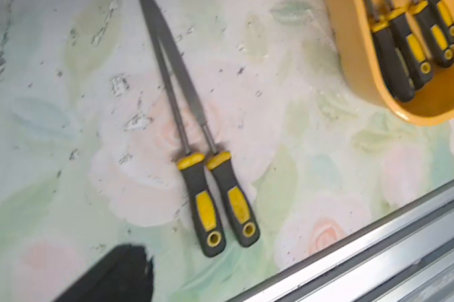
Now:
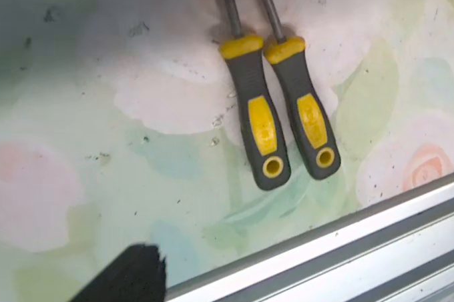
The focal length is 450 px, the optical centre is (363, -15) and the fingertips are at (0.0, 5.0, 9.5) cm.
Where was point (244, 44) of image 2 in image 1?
[191, 159]
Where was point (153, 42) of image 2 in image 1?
[134, 165]
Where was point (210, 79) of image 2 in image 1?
[170, 185]
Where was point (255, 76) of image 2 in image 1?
[199, 179]
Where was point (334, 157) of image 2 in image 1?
[255, 229]
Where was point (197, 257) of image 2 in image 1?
out of view
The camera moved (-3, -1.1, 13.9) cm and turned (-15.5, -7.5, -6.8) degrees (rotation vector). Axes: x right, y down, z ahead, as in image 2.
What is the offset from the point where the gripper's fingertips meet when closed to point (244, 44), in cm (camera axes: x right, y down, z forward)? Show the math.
Match in image 1: (191, 159)
Lens distortion: small, but non-square pixels can throw off triangulation
Depth ~ 17.1 cm
Right of the camera = (x - centre x) * depth / focal length = (244 - 363) * 17.1 / 450 = -4.5 cm
Down from the camera = (y - centre y) * depth / focal length = (44 - (-15)) * 17.1 / 450 = 2.2 cm
From the fingertips = (right, down, depth) - fingertips = (-4.5, 2.2, 17.1) - (0.0, 5.0, 9.5) = (-4.5, -2.8, 7.6) cm
Would closing now pinch that exact spot? no
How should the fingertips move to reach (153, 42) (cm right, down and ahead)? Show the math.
Match in image 1: (134, 165)
Lens distortion: small
With the camera's turn undone = (134, 165) rotated by (15.5, 7.5, 6.8) degrees = (204, 8)
Disparity in x = 204 - 153 = 51 px
Pixels from centre = 204 - 363 = -159 px
Depth = (focal length * move right - pixels from centre * move ahead) / disparity = (450 * (-3) - (-159) * 13.9) / 51 = (-1350 - (-2210.1)) / 51 = 860.1 / 51 = 16.9 cm
Right of the camera = (x - centre x) * depth / focal length = (153 - 363) * 16.9 / 450 = -7.9 cm
Down from the camera = (y - centre y) * depth / focal length = (42 - (-15)) * 16.9 / 450 = 2.1 cm
From the fingertips = (right, down, depth) - fingertips = (-7.9, 2.1, 16.9) - (0.0, 5.0, 9.5) = (-7.9, -2.9, 7.4) cm
Would closing now pinch that exact spot? no
